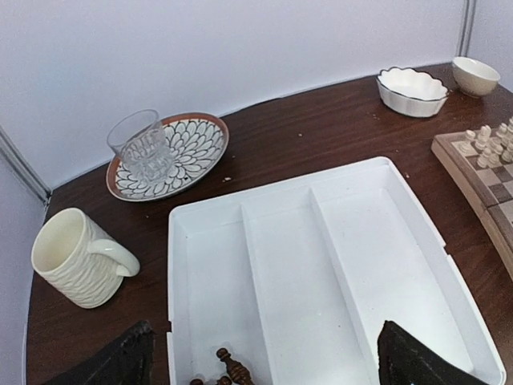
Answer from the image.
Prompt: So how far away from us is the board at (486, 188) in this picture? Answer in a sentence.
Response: Measured from the camera, the board is 26.5 cm away.

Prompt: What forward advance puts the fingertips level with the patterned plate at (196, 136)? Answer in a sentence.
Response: To be level with the patterned plate, the gripper must still advance 38.3 cm.

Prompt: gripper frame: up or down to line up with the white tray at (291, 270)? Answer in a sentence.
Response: In the end effector's frame, pointing straight at the white tray at (291, 270) requires the gripper to move down.

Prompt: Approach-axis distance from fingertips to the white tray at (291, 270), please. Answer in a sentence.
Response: Ignoring sideways offset, the white tray is ahead of the fingertips along the gripper's axis by 15.4 cm.

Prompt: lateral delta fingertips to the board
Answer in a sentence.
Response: Taken left-right from the claw, the board is located 28.3 cm right.

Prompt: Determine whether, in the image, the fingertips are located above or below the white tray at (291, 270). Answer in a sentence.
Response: The fingertips appear below the white tray at (291, 270) in the image.

